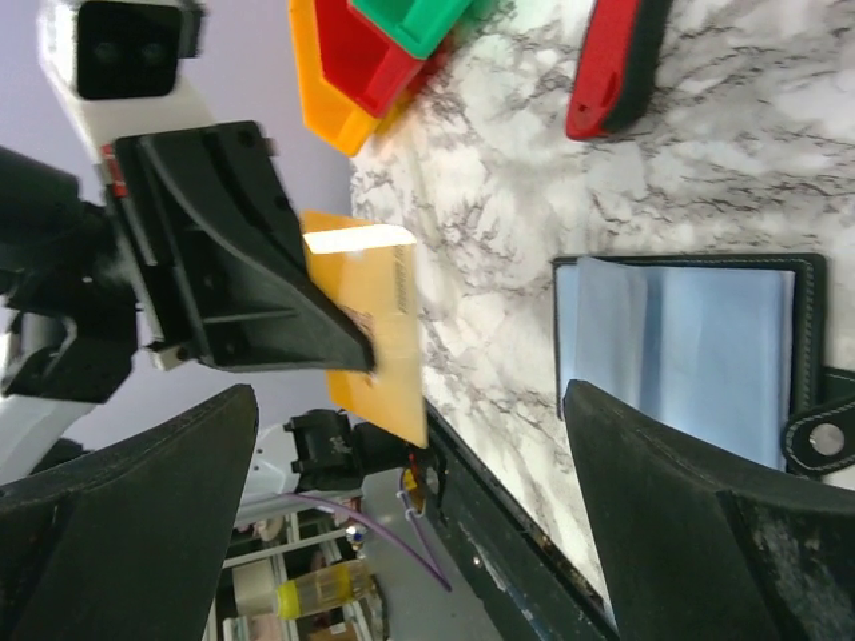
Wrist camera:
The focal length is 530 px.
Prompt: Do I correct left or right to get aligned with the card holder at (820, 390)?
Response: Hmm, right.

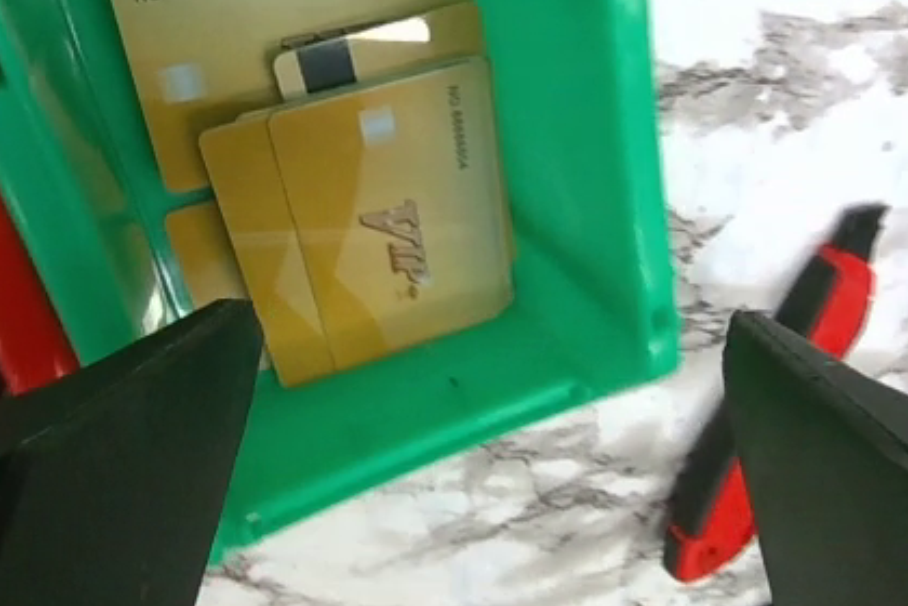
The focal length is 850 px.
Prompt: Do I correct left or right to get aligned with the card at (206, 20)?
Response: Hmm, left.

